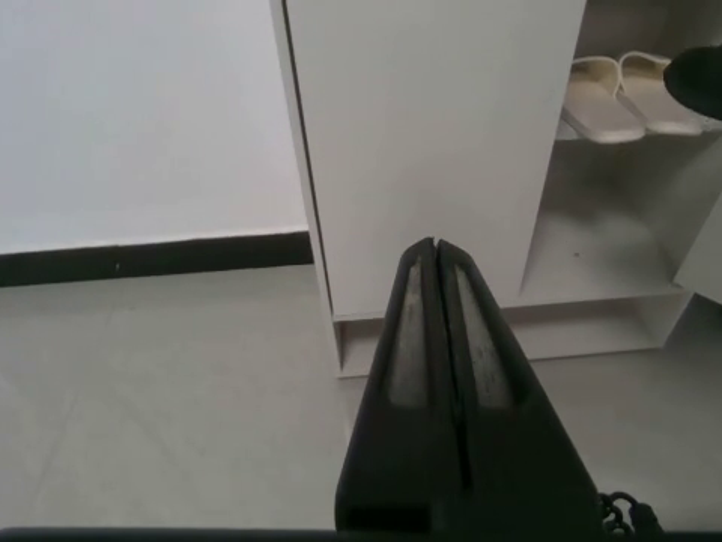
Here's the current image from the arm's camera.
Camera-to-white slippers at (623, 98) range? Close to 0.598 metres.
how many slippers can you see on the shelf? There are two slippers on the shelf.
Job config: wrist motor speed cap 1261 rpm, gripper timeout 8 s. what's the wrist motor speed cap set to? 1261 rpm
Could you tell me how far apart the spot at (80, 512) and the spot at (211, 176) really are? Close to 0.519 metres.
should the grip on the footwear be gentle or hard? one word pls Gentle
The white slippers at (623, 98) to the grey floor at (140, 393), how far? 0.808 metres
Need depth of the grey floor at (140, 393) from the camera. The grey floor at (140, 393) sits about 0.789 metres away.
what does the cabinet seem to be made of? White-finished wood or board
